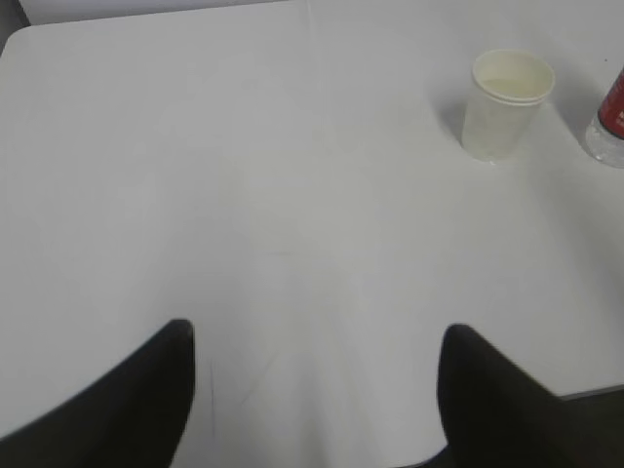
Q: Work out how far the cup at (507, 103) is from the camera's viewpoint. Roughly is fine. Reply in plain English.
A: The cup at (507, 103) is at a depth of 38 cm.
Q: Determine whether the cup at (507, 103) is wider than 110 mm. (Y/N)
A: N
